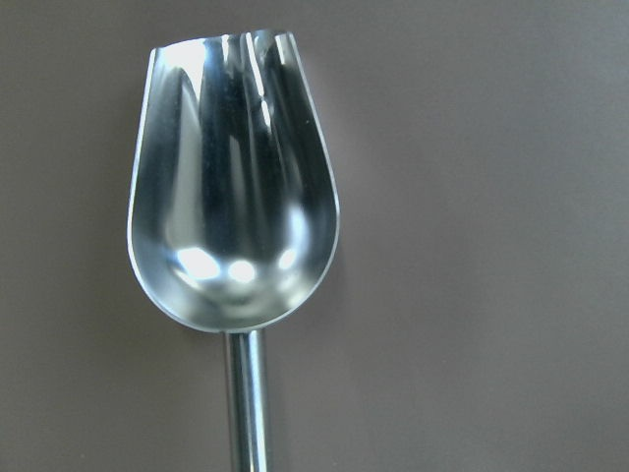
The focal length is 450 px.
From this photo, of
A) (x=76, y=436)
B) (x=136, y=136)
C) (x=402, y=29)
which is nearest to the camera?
(x=402, y=29)

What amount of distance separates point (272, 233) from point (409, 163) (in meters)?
0.079

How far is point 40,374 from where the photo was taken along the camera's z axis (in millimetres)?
275

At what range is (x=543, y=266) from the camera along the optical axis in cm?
23.0

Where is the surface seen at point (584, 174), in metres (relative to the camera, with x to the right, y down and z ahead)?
(0.132, -0.030, 0.223)

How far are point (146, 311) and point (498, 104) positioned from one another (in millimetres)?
220

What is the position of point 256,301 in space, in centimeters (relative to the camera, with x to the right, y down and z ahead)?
(-3.1, 3.4, 23.4)

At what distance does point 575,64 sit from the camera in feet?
0.719

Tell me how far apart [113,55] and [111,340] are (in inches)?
6.36

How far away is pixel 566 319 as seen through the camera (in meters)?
0.231

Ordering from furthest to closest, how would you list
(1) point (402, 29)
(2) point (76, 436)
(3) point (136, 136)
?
1. (2) point (76, 436)
2. (3) point (136, 136)
3. (1) point (402, 29)

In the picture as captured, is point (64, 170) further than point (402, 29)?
Yes

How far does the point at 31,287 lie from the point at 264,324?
0.481 feet

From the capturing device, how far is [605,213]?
0.735 feet

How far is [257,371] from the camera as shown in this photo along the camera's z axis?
0.253 meters

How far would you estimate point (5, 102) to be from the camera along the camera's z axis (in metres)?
0.260

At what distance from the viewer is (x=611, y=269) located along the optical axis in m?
0.226

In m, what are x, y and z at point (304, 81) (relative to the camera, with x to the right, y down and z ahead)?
(-0.006, -0.079, 0.233)

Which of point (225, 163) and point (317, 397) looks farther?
point (317, 397)

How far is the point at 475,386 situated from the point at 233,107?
0.632 feet

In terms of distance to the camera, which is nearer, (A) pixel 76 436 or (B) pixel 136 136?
(B) pixel 136 136

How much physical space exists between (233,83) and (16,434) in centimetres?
25.3

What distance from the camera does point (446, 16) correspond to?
22.5 cm
